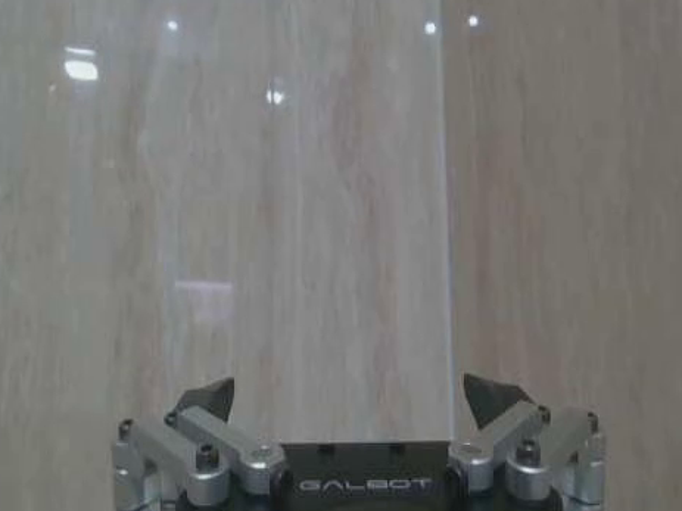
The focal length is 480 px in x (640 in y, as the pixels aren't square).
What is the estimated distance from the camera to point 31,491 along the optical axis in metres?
0.372

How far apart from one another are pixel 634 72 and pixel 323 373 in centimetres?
30.9

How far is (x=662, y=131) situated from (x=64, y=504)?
0.475 metres

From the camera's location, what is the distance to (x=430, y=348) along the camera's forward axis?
0.497 meters

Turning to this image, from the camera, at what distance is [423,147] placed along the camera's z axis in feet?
1.699

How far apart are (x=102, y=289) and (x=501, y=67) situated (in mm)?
383

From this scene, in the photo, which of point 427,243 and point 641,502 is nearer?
point 641,502

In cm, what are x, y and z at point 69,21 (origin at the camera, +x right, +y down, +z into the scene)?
(-24.0, -15.5, 41.2)

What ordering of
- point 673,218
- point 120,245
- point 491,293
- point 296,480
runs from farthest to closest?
point 491,293 > point 120,245 > point 673,218 > point 296,480

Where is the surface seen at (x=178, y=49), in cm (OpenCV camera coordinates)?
(-15.3, -14.5, 44.1)

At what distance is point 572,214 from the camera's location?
0.358m

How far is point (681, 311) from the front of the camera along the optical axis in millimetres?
281

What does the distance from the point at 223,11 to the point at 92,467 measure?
1.081 feet

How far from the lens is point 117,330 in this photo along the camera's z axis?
0.404 m

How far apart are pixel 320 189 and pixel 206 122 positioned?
0.118 metres

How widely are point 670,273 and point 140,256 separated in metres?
0.395

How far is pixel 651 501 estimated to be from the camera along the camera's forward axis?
296 millimetres

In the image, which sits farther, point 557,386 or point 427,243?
point 427,243

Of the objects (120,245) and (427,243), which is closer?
(120,245)

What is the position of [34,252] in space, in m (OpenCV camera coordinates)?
(-0.254, -0.002, 0.388)

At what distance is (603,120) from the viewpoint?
333 mm

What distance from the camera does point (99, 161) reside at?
411 mm

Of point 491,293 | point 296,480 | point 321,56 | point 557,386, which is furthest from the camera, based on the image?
point 321,56
